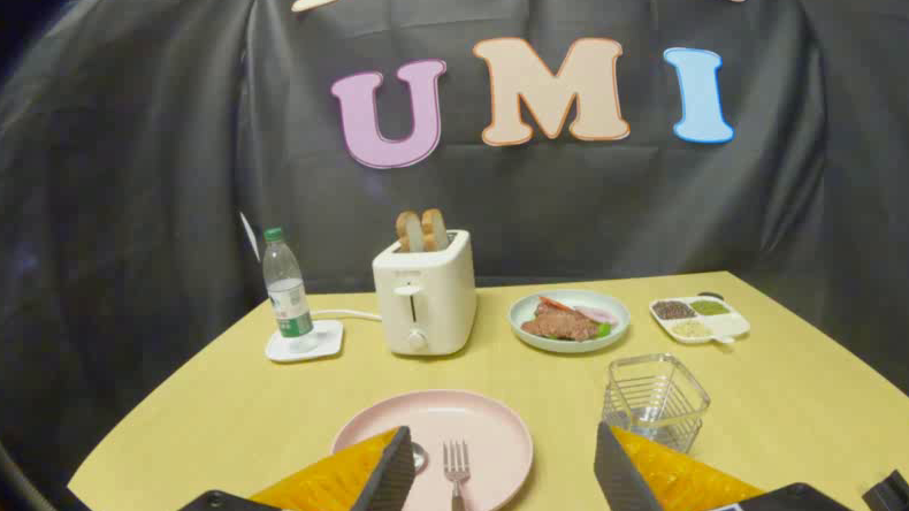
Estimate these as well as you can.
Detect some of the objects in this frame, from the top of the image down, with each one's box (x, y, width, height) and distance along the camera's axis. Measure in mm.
colorful letter: [474, 38, 155, 108]; 757 mm
colorful letter: [664, 47, 70, 97]; 776 mm
colorful letter: [331, 59, 114, 110]; 763 mm
bread slice: [421, 208, 28, 43]; 596 mm
bread slice: [396, 211, 29, 41]; 584 mm
green capped bottle: [262, 228, 51, 110]; 527 mm
white toaster: [373, 229, 103, 127]; 527 mm
plate of meat: [509, 290, 122, 63]; 587 mm
white divided dish: [649, 296, 101, 48]; 567 mm
white divided dish: [266, 320, 78, 43]; 616 mm
metal wire basket: [603, 353, 107, 99]; 371 mm

